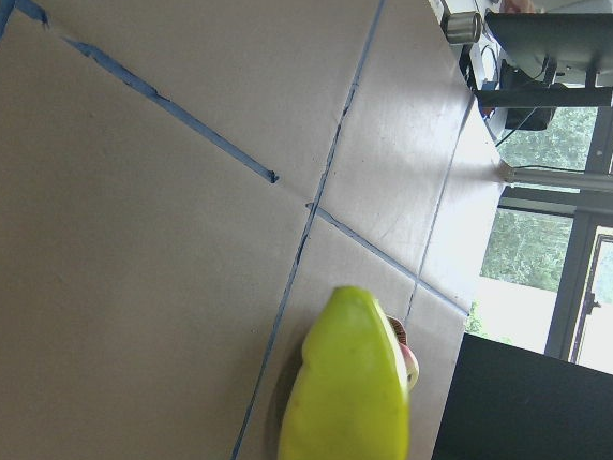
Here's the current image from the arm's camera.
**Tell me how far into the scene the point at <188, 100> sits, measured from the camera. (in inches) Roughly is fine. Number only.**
16

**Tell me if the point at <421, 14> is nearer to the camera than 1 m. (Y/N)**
Y

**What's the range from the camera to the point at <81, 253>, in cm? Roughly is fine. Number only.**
34

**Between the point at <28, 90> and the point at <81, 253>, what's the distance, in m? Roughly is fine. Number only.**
0.11

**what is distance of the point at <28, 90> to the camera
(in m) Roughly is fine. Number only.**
0.30

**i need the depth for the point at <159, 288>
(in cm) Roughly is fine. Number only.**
41

